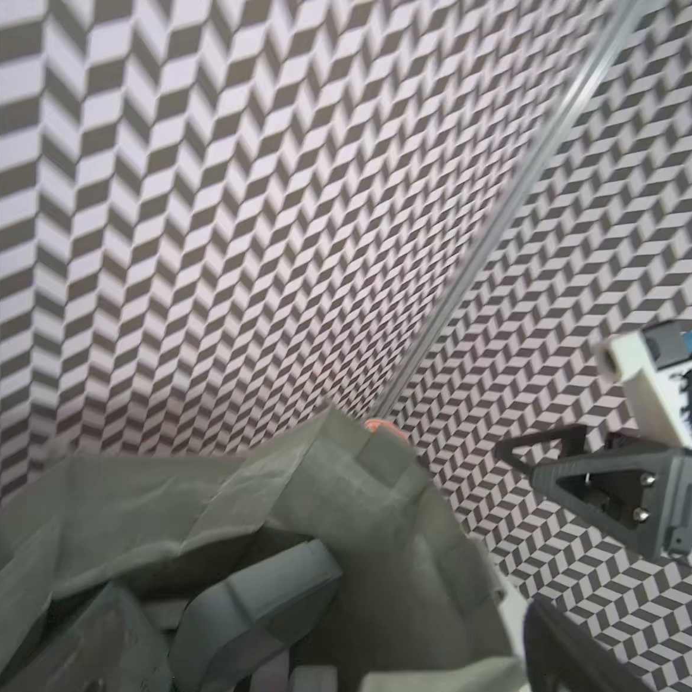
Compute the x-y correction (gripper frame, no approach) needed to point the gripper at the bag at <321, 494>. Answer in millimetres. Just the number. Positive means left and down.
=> (-24, 156)
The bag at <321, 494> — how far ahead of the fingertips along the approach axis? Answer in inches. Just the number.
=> 7.8
